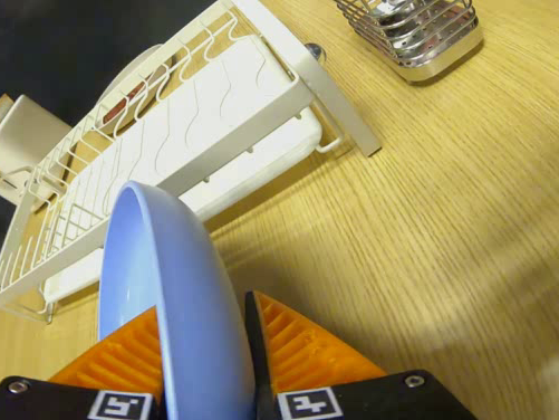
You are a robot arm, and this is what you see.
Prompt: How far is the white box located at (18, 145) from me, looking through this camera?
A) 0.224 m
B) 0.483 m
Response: B

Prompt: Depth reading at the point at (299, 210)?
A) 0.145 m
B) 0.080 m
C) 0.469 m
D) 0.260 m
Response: D

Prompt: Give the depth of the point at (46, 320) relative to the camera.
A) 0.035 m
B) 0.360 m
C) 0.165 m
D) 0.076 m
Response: B

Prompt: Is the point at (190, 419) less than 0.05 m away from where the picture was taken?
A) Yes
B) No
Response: B

